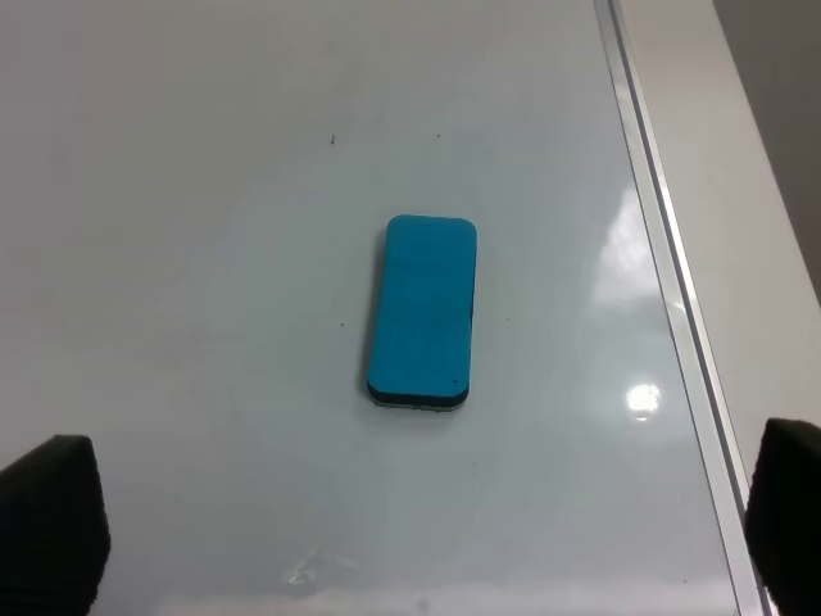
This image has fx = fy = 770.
The real-world width of the eraser seen at (422, 311) is close to 5 centimetres.
In this image, the depth of the eraser seen at (422, 311) is roughly 40 centimetres.
